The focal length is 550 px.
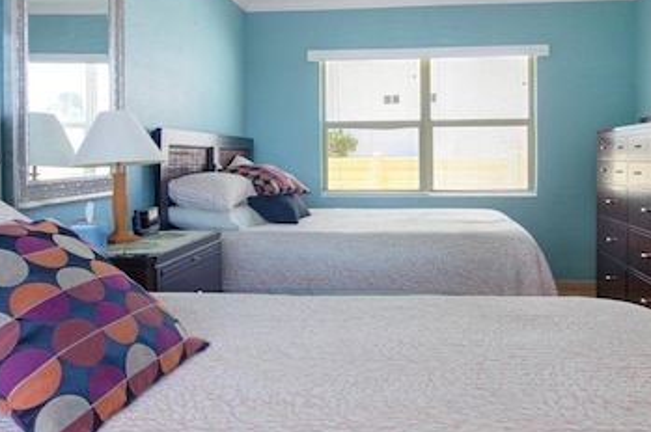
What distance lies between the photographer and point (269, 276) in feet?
9.90

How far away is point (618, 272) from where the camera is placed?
144 inches

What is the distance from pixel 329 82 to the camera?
16.2 feet

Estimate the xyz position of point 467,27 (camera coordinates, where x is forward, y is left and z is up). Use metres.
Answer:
(4.53, -1.22, 1.63)

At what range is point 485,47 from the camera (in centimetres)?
452

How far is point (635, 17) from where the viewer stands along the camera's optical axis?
432 centimetres

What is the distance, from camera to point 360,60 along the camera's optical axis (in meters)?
4.79

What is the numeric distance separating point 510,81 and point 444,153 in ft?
2.81

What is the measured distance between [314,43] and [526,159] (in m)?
2.14

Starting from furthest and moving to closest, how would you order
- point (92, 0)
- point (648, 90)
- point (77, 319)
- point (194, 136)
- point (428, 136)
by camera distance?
point (428, 136) > point (648, 90) > point (194, 136) > point (92, 0) > point (77, 319)

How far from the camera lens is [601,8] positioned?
14.2ft

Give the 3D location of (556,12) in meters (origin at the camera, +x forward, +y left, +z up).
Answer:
(4.40, -1.95, 1.72)

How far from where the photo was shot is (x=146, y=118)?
9.87 ft

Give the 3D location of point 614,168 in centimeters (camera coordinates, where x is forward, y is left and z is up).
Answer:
(368, -199, 33)

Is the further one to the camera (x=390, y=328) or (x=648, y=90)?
(x=648, y=90)

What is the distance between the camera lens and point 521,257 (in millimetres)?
2888

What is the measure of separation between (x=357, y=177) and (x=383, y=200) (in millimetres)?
324

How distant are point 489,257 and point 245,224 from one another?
138 centimetres

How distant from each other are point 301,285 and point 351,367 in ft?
6.07

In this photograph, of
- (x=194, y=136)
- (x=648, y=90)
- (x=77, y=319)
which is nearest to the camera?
(x=77, y=319)

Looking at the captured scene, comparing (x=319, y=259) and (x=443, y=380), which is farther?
(x=319, y=259)

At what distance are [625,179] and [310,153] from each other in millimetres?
2547

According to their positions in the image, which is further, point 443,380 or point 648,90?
point 648,90
